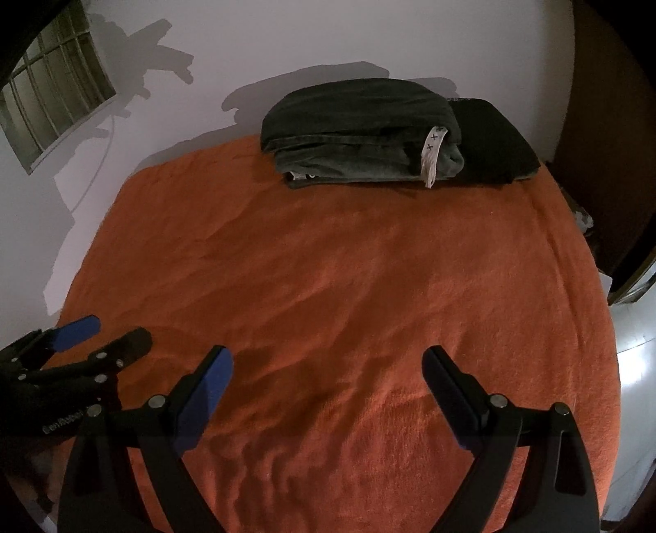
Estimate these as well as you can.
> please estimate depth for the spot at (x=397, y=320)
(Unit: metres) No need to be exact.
0.30 m
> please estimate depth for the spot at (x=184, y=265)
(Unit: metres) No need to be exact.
0.43 m
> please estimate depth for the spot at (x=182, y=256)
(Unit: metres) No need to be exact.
0.44 m
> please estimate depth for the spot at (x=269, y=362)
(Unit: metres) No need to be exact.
0.30 m
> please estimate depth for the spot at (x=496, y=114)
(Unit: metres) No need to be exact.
0.43 m
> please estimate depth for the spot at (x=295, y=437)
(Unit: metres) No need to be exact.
0.25 m
